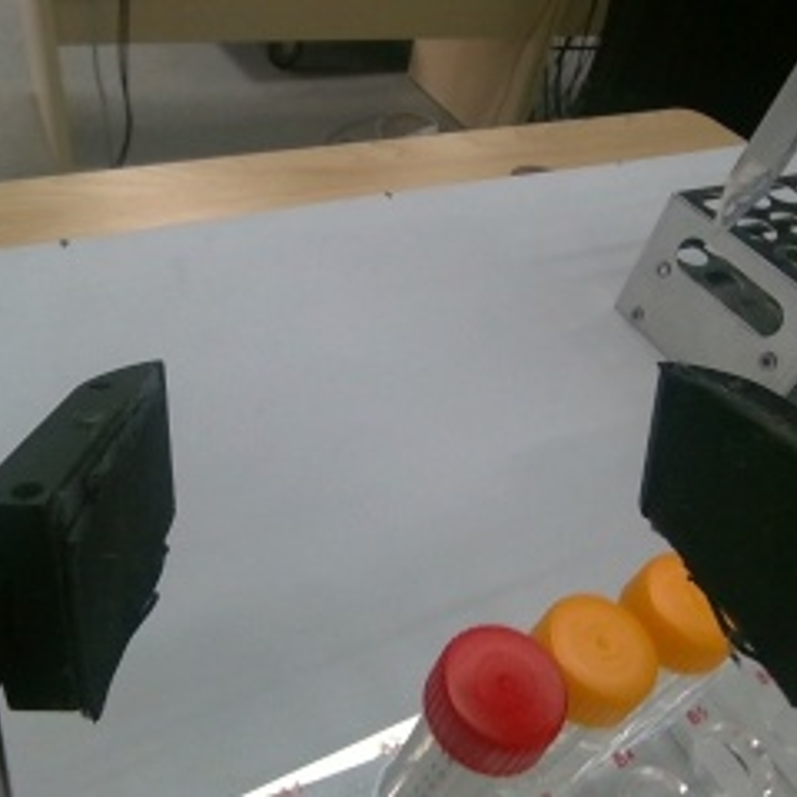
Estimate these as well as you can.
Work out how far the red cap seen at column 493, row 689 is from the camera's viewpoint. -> 11.1 centimeters
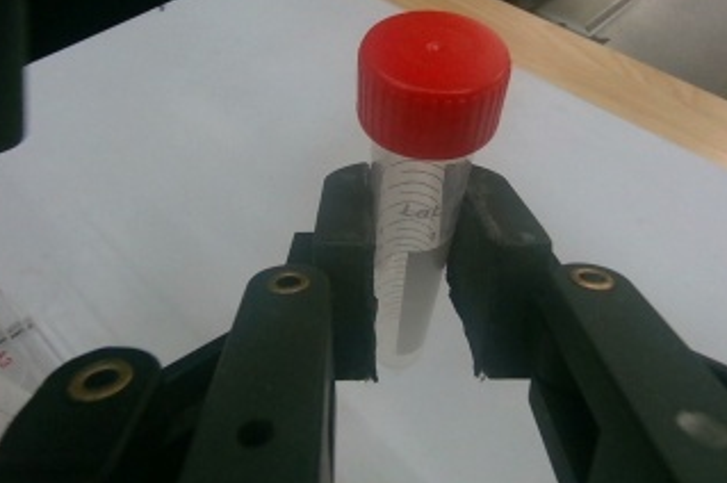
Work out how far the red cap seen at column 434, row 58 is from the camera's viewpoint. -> 5.7 centimeters
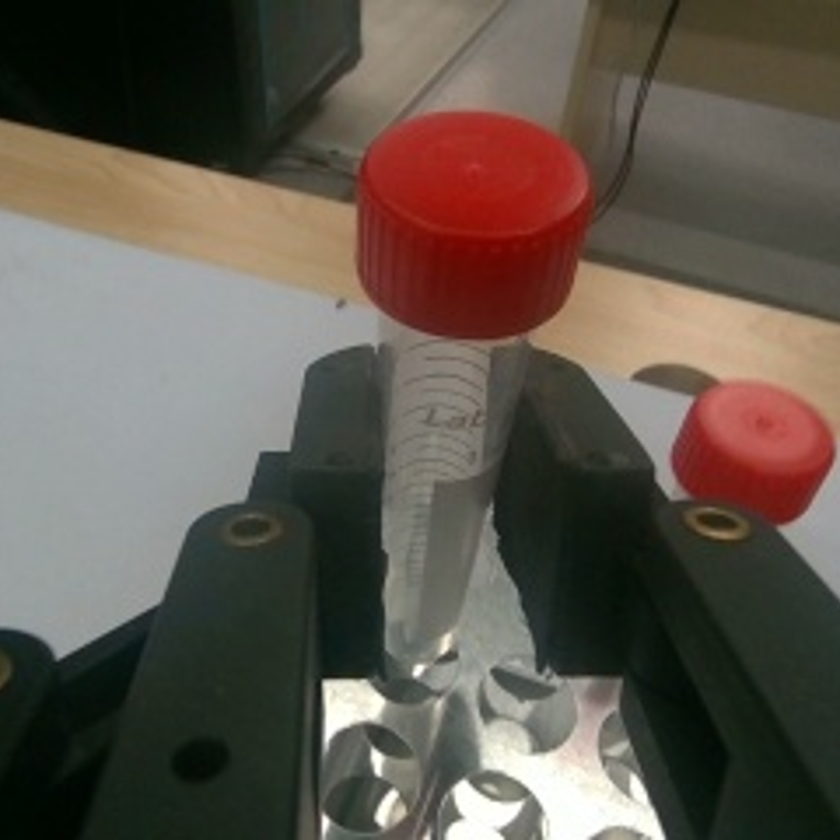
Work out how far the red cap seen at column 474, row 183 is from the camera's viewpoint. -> 5.7 centimeters
